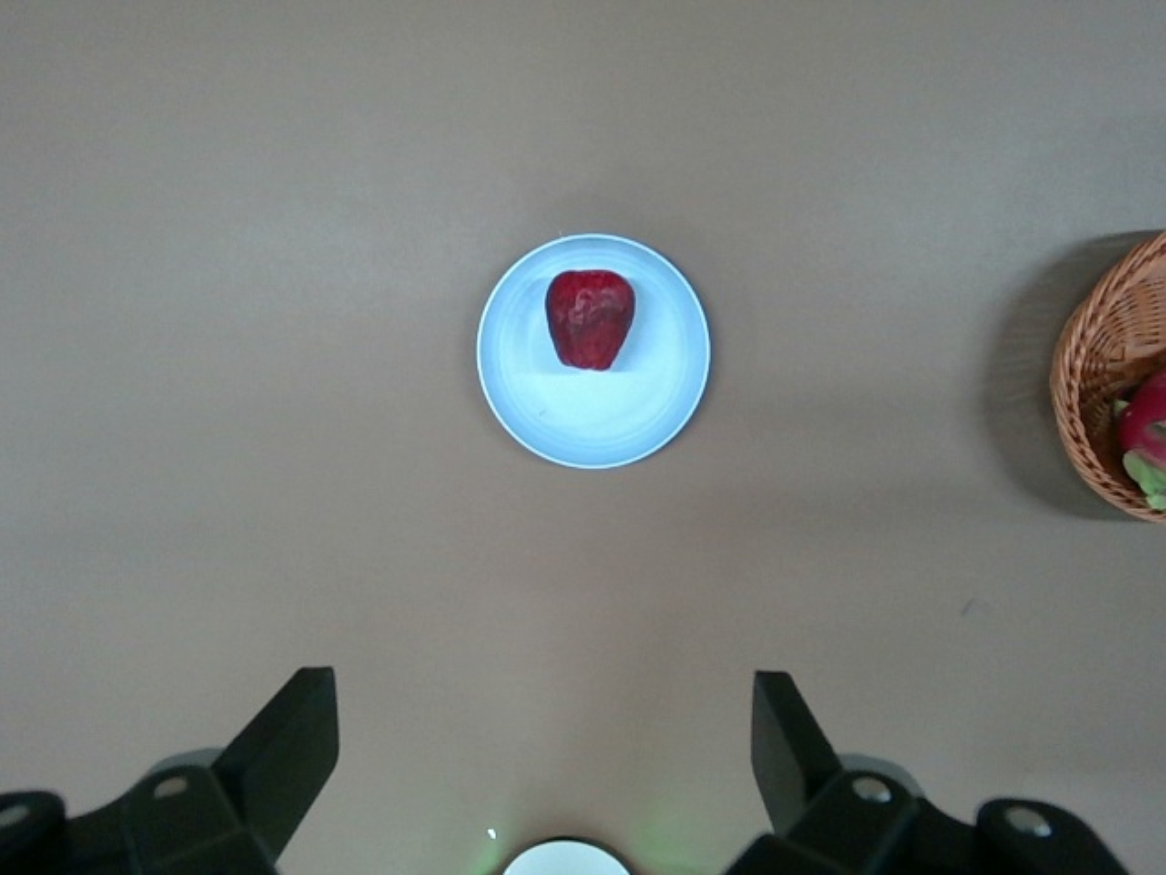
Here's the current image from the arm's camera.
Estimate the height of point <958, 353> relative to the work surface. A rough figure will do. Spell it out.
zero millimetres

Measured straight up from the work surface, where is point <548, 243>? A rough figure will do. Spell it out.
nineteen millimetres

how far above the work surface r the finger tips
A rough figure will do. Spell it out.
four hundred eighty-one millimetres

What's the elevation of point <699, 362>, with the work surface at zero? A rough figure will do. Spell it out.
seventeen millimetres

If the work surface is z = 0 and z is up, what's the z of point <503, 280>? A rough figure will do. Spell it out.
twenty millimetres

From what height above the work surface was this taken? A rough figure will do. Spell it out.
six hundred thirty-one millimetres

